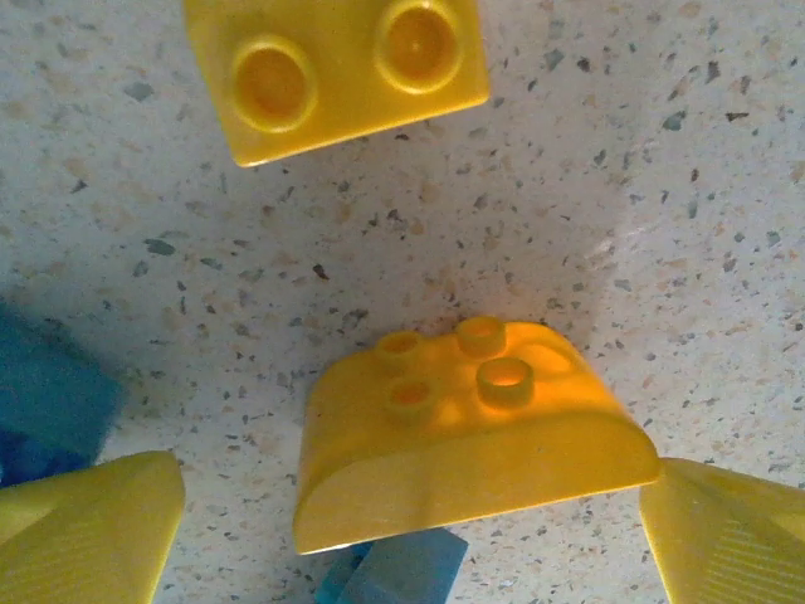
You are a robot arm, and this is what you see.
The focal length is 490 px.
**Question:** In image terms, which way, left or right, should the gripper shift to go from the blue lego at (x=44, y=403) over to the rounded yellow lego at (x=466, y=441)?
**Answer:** right

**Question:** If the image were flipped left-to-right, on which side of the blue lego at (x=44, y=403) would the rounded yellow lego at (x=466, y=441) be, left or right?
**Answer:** left

